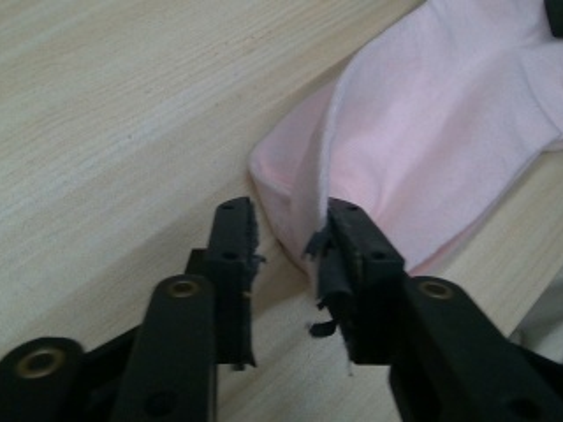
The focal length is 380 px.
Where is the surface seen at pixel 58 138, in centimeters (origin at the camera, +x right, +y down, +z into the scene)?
(-7.5, -2.5, 12.4)

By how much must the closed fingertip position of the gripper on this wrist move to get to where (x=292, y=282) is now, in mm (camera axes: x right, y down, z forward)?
(3, 17, 17)

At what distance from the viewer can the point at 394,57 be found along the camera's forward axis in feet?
0.466

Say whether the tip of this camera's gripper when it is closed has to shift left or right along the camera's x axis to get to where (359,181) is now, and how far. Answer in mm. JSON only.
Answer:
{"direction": "right", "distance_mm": 22}

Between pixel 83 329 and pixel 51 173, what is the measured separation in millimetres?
52

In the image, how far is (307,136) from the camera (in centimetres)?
12.7

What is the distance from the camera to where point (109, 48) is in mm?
138

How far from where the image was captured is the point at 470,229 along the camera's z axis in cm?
15.0

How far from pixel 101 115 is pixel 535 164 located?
0.589 feet

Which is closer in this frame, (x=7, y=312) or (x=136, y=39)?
(x=7, y=312)

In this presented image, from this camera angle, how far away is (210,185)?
5.22 inches

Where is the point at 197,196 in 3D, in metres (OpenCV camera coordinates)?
(-0.029, -0.005, 0.131)

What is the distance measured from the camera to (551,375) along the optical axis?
67 millimetres

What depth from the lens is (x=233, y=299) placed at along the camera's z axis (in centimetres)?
7.5

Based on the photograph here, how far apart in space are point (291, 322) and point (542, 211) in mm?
119

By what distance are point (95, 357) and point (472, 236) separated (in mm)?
141

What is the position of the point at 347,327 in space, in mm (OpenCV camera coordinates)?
(13, 24, 80)

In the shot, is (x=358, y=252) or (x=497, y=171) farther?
(x=497, y=171)

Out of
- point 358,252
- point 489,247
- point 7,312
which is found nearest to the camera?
point 358,252

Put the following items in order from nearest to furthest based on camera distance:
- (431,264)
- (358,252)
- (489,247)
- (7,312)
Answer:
(358,252), (7,312), (431,264), (489,247)

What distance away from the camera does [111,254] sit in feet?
0.388

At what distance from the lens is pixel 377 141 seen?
129mm

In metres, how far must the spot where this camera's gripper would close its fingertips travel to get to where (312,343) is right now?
0.039

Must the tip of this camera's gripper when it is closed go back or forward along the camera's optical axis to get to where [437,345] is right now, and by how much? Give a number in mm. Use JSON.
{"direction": "back", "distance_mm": 55}

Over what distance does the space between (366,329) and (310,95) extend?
102 millimetres

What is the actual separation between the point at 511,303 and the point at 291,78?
121 mm
